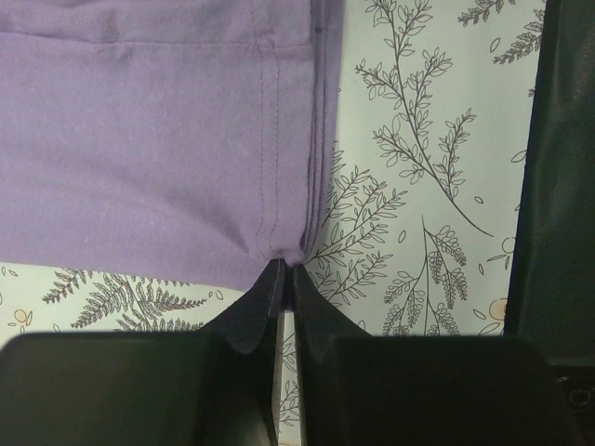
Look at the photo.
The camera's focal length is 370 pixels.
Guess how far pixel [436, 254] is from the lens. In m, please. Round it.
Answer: 0.16 m.
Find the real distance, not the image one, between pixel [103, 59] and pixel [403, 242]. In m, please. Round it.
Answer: 0.15 m.
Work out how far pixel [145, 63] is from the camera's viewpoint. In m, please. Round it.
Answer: 0.15 m.
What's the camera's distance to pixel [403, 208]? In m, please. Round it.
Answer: 0.15 m.
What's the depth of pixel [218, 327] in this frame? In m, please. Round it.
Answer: 0.08 m.
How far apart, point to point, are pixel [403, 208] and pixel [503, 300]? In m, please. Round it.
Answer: 0.06 m.
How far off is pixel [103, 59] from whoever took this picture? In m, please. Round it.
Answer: 0.15 m.
